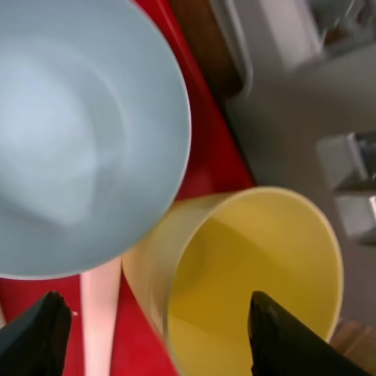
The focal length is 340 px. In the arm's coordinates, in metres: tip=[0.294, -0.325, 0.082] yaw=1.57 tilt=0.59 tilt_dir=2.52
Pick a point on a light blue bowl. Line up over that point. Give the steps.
Light blue bowl: pixel (23, 124)
Going straight down, the gripper lands at: (153, 306)
Offset right in the picture: about -0.037 m
Offset up in the picture: about 0.064 m
Picture right, in the arm's axes = (cos(yaw), sin(yaw)) = (cos(1.57), sin(1.57)) = (0.001, 1.000)
Picture up, in the arm's axes = (-sin(yaw), cos(yaw)) = (-1.000, 0.001)
Move = offset right * picture right + offset up * picture up = -0.037 * (0.001, 1.000) + 0.064 * (-1.000, 0.001) = (-0.064, -0.037) m
New position = tip + move = (0.294, -0.325) + (-0.064, -0.037) = (0.230, -0.362) m
Distance to move = sqrt((-0.064)^2 + (-0.037)^2) = 0.074 m
Already lined up (within 0.02 m)? 0.074 >= 0.02, so no
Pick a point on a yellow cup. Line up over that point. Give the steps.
Yellow cup: pixel (253, 282)
Going straight down, the gripper lands at: (153, 306)
Offset right in the picture: about 0.063 m
Offset up in the picture: about -0.008 m (measured in the arm's xy plane; from this camera angle, the point appears above the landing spot)
Picture right, in the arm's axes = (cos(yaw), sin(yaw)) = (cos(1.57), sin(1.57)) = (0.001, 1.000)
Picture up, in the arm's axes = (-sin(yaw), cos(yaw)) = (-1.000, 0.001)
Move = offset right * picture right + offset up * picture up = 0.063 * (0.001, 1.000) + (-0.008) * (-1.000, 0.001) = (0.008, 0.063) m
New position = tip + move = (0.294, -0.325) + (0.008, 0.063) = (0.302, -0.262) m
Distance to move = sqrt(0.008^2 + 0.063^2) = 0.064 m
Already lined up (within 0.02 m)? 0.064 >= 0.02, so no
